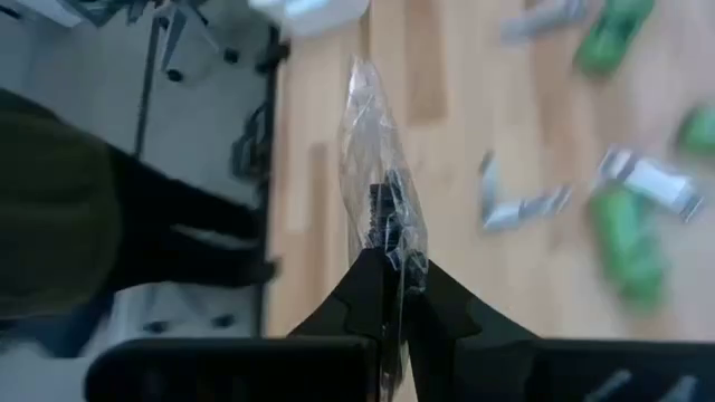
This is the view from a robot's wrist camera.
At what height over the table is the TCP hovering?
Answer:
276 mm
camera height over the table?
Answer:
382 mm
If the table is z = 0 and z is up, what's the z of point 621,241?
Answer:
26 mm
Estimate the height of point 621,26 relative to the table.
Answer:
26 mm
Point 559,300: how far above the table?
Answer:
0 mm
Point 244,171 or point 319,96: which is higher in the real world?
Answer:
Point 244,171
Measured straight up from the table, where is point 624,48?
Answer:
18 mm
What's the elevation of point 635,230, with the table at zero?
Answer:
26 mm
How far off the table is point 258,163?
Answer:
31 mm
